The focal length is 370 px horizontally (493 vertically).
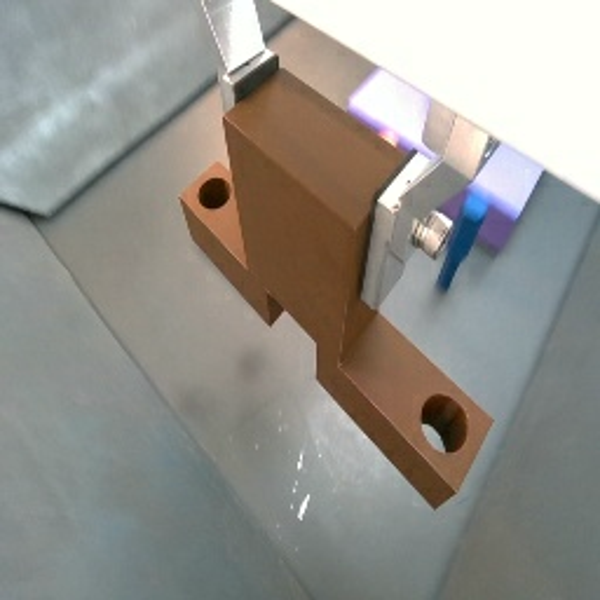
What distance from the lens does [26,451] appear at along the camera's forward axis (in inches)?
10.24

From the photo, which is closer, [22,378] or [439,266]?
[22,378]

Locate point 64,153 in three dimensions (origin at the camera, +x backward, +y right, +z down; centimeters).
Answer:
(-48.3, -30.5, -14.6)

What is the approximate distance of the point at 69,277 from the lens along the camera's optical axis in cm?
42.8

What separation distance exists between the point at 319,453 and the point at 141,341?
0.701 feet

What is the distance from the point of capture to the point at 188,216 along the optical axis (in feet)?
0.697

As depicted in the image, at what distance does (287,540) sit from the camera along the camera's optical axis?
31.9cm

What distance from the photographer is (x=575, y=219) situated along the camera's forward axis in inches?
18.02

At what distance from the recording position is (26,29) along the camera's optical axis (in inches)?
17.99

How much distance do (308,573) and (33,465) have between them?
22.0 centimetres

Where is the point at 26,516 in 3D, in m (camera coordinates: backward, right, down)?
(-0.232, -0.171, 0.104)

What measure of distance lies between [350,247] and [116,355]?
0.339 meters

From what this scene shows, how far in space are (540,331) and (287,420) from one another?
11.24 inches

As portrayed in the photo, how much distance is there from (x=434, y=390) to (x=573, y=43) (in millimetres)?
120

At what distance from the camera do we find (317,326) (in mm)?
157

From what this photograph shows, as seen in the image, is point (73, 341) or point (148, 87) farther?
point (148, 87)

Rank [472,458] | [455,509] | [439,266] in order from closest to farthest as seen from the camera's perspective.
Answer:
1. [472,458]
2. [455,509]
3. [439,266]

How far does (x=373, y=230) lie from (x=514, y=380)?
0.343 meters

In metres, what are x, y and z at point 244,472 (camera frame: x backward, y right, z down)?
(-0.344, -0.046, 0.122)

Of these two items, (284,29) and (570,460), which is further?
(284,29)

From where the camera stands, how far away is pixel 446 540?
1.037ft

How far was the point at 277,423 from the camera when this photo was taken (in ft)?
1.186

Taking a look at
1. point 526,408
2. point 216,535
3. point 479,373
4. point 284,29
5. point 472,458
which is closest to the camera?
point 472,458
